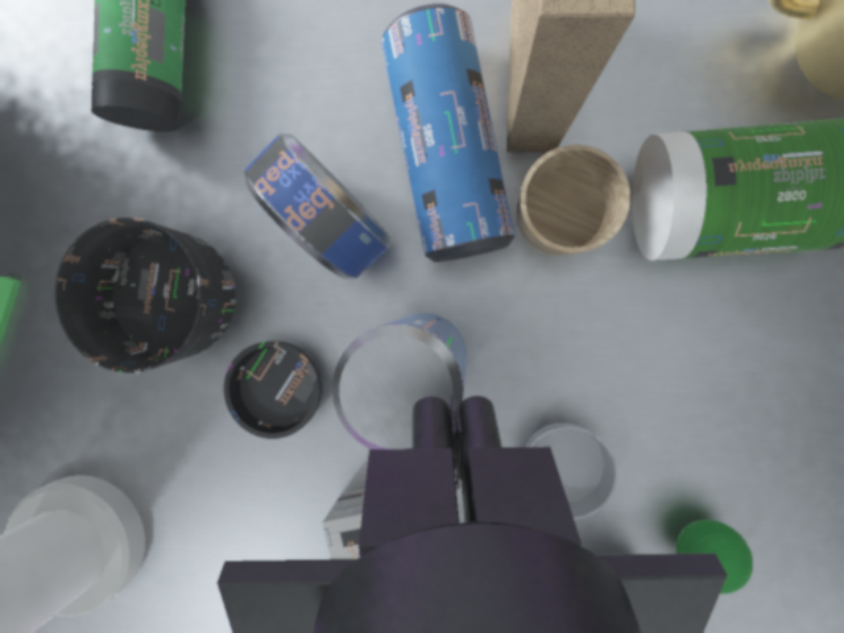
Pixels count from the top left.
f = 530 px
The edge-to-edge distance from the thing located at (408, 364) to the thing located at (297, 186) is 3.3 cm.
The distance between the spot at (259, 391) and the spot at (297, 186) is 15.1 cm.
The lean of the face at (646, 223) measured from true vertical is 0°.
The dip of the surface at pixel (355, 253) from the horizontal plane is 61°.
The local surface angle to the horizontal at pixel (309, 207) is 13°.
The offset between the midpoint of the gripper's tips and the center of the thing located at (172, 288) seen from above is 19.7 cm.
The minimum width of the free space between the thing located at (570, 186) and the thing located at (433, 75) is 0.5 cm.
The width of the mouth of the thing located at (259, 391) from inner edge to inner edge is 5.5 cm.
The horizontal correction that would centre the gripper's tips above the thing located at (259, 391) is 12.2 cm.
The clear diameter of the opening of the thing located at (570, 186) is 5.2 cm.
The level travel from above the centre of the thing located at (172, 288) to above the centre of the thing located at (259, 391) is 9.4 cm.
